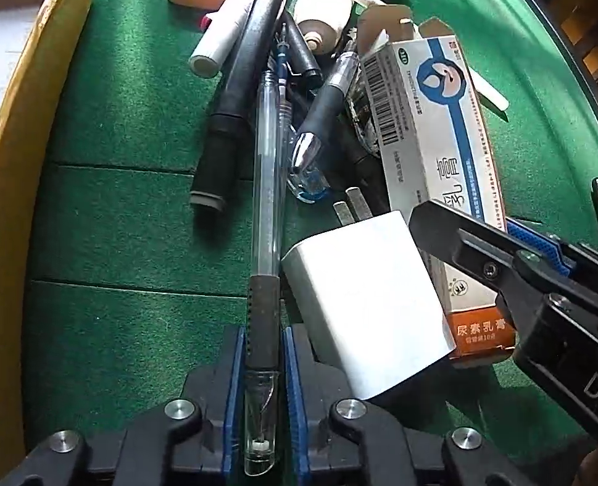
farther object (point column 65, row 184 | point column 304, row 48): point column 304, row 48
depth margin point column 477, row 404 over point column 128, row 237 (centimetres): 2.0
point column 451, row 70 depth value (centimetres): 12.8
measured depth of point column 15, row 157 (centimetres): 8.9
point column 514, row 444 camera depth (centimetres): 14.9
